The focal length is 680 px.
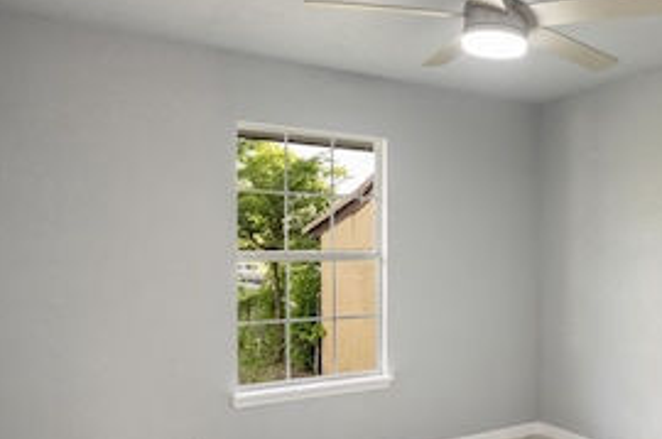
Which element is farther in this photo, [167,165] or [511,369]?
[511,369]

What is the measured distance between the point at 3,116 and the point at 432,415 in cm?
289

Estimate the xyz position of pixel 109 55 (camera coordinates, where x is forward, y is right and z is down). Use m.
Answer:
(3.81, -1.04, -0.82)

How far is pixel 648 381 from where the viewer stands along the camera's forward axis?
382 centimetres

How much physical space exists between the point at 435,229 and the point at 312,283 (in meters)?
0.87

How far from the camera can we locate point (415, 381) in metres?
4.42

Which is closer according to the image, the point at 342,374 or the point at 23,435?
the point at 23,435

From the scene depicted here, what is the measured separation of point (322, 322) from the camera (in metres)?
4.36

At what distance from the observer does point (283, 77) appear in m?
4.15

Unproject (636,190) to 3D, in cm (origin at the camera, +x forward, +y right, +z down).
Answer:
(396, 191, -19)

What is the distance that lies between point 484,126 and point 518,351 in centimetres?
164

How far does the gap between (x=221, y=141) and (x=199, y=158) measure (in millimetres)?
152

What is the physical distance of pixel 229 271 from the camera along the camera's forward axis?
4.01 meters

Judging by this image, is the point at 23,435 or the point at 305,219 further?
the point at 305,219

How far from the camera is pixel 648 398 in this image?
3.82 m

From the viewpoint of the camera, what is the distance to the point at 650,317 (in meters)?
3.83

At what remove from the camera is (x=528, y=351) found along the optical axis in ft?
15.7

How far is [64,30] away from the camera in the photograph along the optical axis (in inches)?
148

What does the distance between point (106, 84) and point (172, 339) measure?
134 centimetres

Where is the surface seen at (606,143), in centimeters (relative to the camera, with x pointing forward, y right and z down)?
(421, 182, -50)

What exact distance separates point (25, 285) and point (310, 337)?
149 cm
